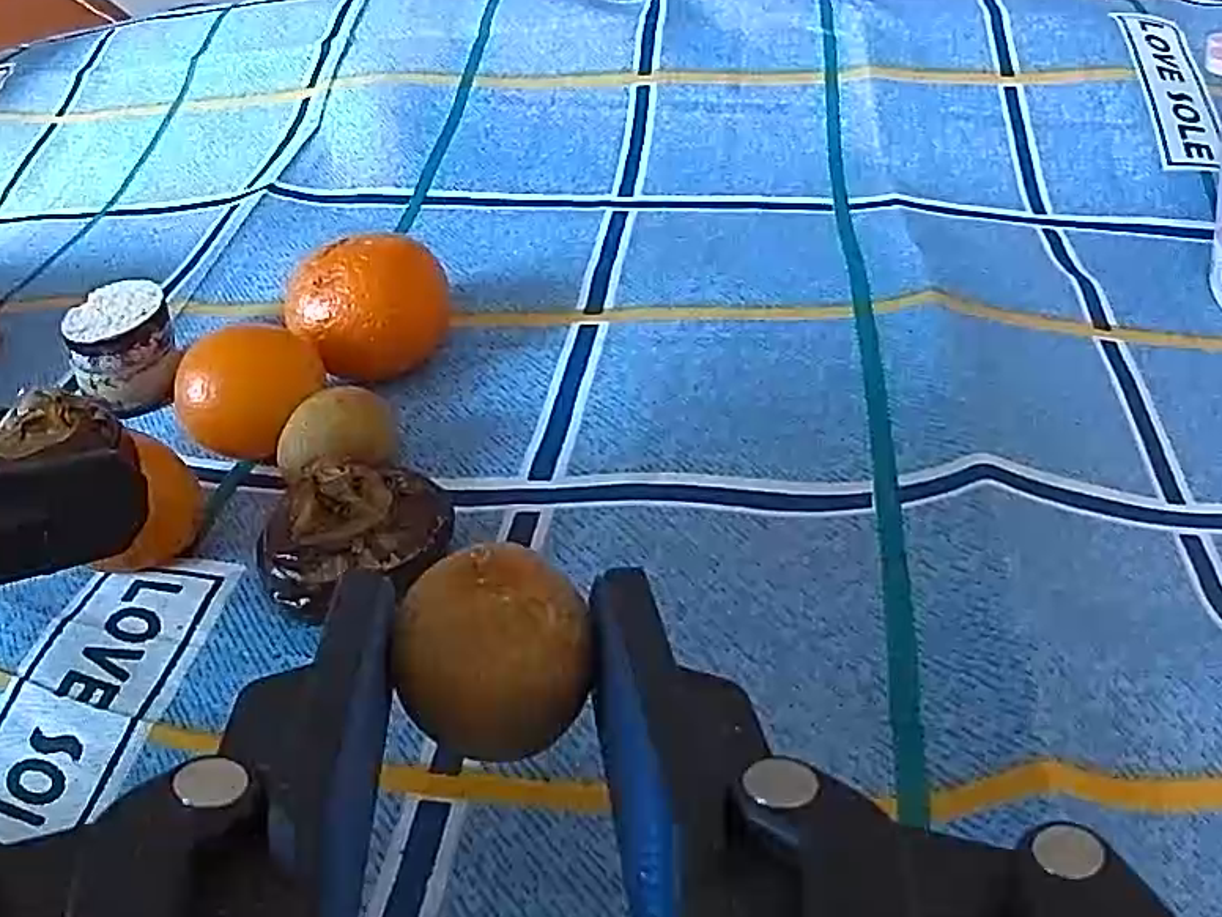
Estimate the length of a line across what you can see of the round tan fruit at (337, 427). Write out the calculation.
Physical size ~ 2.7 cm
Endpoints: (279, 436), (392, 419)
Size in pixels = sqrt((392 - 279)**2 + (436 - 419)**2) = 114 px
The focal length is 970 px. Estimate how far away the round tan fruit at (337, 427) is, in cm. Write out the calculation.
Distance = focal length * physical size / size in pixels = 970 * 2.7 / 114 = 23.0 cm
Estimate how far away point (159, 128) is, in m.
0.45
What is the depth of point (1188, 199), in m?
0.29
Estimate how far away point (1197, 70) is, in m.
0.32
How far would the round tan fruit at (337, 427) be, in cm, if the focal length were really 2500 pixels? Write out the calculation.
Distance = focal length * physical size / size in pixels = 2500 * 2.7 / 114 = 59.2 cm
